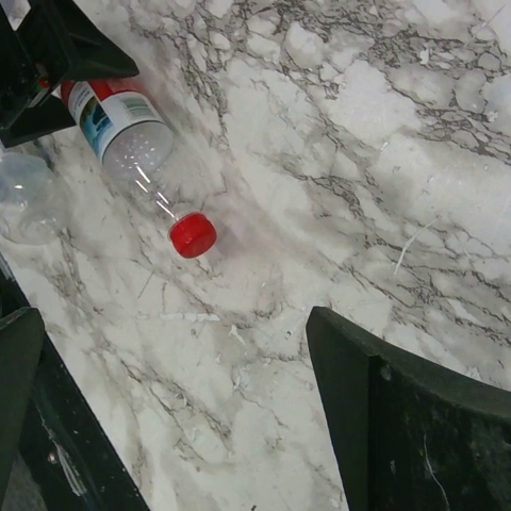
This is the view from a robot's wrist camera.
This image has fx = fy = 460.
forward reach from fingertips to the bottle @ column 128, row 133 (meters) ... 0.22
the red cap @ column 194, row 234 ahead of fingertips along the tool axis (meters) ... 0.14
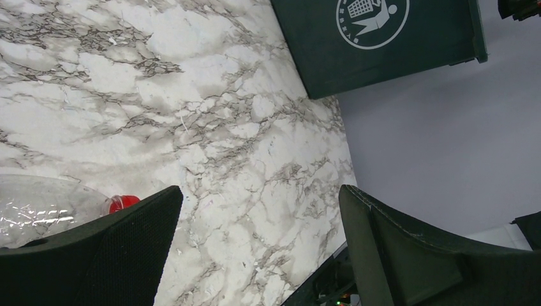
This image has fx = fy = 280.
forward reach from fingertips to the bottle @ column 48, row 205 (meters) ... 0.04
